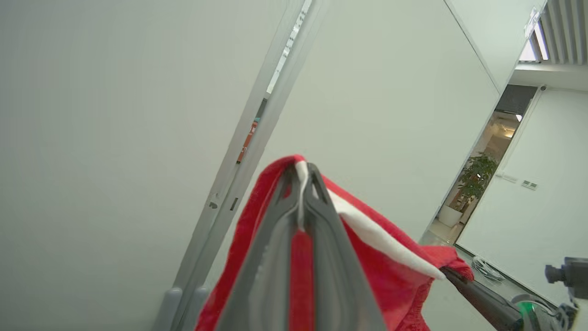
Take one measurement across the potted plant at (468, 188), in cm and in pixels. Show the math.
Real size ≈ 136.3 cm
Edges: (448, 225), (487, 155)
Size in the image = √((487 - 448)² + (225 - 155)²) = 80 px
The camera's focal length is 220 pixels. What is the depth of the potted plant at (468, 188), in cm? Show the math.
Depth = focal length · real size / size in the image = 220 · 136.3 / 80 = 374.8 cm
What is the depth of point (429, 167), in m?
0.89
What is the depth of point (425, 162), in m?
0.86
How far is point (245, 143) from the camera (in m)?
0.51
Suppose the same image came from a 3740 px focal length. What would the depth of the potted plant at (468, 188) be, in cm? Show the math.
Depth = focal length · real size / size in the image = 3740 · 136.3 / 80 = 6372.0 cm
